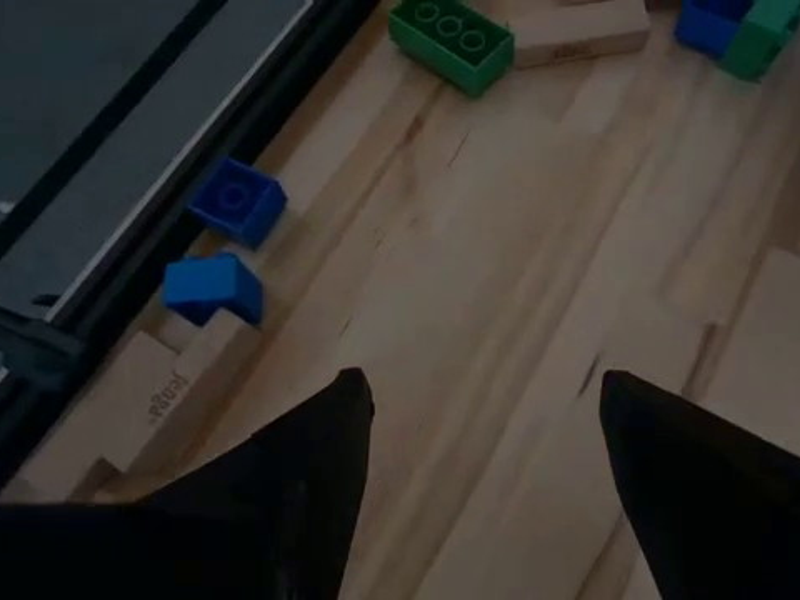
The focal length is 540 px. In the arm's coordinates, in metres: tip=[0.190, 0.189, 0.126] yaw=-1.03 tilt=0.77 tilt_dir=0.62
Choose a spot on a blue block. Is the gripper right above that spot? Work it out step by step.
Blue block: at (239, 200)
Where the gripper would land: (497, 472)
Offset right in the picture ≈ -0.119 m
Offset up in the picture ≈ 0.125 m
Picture right, in the arm's axes = (cos(yaw), sin(yaw)) = (cos(-1.03), sin(-1.03)) = (0.515, -0.857)
Picture up, in the arm's axes = (-sin(yaw), cos(yaw)) = (0.857, 0.515)
Move = offset right * picture right + offset up * picture up = -0.119 * (0.515, -0.857) + 0.125 * (0.857, 0.515) = (0.046, 0.166) m
Target = tip + move = (0.190, 0.189) + (0.046, 0.166) = (0.236, 0.355) m
Distance to move = sqrt(0.046^2 + 0.166^2) = 0.172 m
Lined up (within 0.02 m)? 0.172 >= 0.02, so no
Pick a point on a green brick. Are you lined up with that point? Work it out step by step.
Green brick: at (444, 34)
Where the gripper would land: (497, 472)
Offset right in the picture ≈ -0.018 m
Offset up in the picture ≈ 0.216 m
Picture right, in the arm's axes = (cos(yaw), sin(yaw)) = (cos(-1.03), sin(-1.03)) = (0.515, -0.857)
Picture up, in the arm's axes = (-sin(yaw), cos(yaw)) = (0.857, 0.515)
Move = offset right * picture right + offset up * picture up = -0.018 * (0.515, -0.857) + 0.216 * (0.857, 0.515) = (0.176, 0.127) m
Target = tip + move = (0.190, 0.189) + (0.176, 0.127) = (0.366, 0.316) m
Distance to move = sqrt(0.176^2 + 0.127^2) = 0.217 m
Lined up (within 0.02 m)? 0.217 >= 0.02, so no
